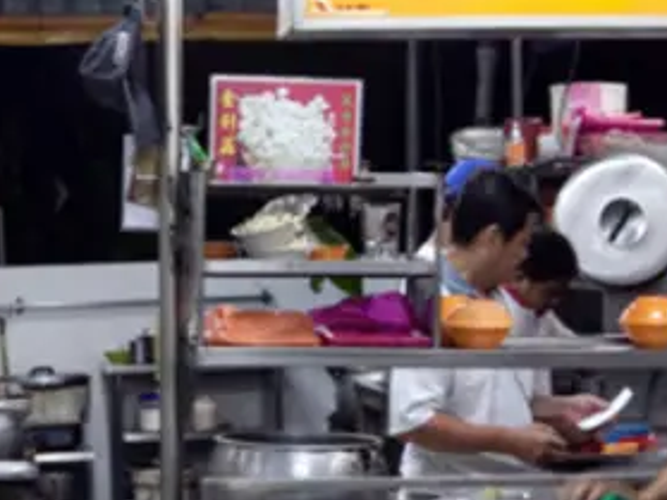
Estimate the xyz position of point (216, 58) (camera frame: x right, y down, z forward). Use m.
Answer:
(-0.75, -1.23, 11.52)

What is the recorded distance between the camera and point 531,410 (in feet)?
15.8

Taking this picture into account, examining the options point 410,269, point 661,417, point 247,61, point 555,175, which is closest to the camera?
point 410,269

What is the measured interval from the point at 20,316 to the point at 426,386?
20.2ft

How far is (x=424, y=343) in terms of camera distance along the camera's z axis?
437 cm

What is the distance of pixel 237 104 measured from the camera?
4.36 m

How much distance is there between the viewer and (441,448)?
4.45 meters

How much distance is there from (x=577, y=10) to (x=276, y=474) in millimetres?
1333

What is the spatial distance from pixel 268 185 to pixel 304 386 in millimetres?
6069

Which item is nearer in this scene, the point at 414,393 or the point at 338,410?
the point at 414,393

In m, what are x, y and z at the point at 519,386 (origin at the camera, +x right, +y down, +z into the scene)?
(0.49, 0.36, 4.77)

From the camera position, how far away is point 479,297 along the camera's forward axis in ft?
15.0

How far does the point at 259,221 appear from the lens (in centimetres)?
465

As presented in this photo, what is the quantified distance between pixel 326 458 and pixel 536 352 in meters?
0.60

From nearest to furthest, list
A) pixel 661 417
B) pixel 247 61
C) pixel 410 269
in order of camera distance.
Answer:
1. pixel 410 269
2. pixel 661 417
3. pixel 247 61

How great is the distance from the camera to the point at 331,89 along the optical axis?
14.4 feet

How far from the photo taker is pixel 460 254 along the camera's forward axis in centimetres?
459

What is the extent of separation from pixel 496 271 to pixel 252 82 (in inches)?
31.4

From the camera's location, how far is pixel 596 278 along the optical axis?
552cm

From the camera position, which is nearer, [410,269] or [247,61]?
[410,269]

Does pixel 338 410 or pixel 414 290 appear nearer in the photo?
pixel 414 290

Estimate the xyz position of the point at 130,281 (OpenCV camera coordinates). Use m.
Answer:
(-1.20, 0.18, 10.50)

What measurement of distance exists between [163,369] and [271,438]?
1.10ft
